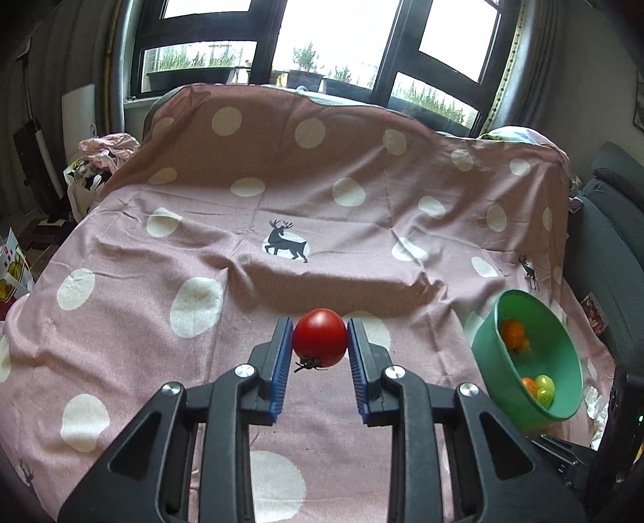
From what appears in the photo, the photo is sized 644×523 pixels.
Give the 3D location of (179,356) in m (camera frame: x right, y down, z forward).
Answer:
(-0.130, 0.084, 0.185)

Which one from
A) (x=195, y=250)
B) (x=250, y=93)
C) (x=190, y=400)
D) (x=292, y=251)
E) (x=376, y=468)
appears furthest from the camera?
(x=250, y=93)

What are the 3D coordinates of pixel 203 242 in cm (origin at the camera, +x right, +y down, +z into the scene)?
(-16.2, -2.9, 30.6)

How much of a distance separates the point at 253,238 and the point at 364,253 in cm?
17.0

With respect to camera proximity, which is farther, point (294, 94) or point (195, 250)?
point (294, 94)

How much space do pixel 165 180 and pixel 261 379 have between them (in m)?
0.510

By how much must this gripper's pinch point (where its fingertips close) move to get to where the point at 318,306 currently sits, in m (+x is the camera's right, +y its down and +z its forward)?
(-0.005, 0.016, 0.155)

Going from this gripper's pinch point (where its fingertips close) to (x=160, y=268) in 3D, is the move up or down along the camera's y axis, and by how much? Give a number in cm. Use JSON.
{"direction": "up", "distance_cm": 2.8}

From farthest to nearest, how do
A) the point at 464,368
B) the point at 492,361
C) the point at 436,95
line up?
the point at 436,95 > the point at 464,368 > the point at 492,361

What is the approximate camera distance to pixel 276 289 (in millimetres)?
273

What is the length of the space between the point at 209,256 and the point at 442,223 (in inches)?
18.16

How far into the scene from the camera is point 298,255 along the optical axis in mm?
347

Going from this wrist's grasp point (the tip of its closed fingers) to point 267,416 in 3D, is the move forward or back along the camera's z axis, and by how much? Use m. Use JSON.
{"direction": "back", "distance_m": 0.066}

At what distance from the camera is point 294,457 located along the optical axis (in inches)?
6.24

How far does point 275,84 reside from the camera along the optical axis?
97.3 centimetres

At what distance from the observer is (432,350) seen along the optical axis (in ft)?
0.861

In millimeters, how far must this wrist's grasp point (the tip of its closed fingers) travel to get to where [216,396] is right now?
76

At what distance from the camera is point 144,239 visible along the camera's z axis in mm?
293

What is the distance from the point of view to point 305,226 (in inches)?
15.76

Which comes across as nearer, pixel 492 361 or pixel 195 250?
pixel 492 361

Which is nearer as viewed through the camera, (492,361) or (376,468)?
(376,468)

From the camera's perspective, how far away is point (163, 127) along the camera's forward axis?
15.64 inches

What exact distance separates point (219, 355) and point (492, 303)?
418mm

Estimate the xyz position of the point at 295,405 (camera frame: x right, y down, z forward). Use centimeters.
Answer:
(-2.5, 12.9, 19.7)

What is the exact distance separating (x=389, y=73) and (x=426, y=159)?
0.740m

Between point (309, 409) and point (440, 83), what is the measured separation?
4.726 ft

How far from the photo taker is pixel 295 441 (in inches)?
6.72
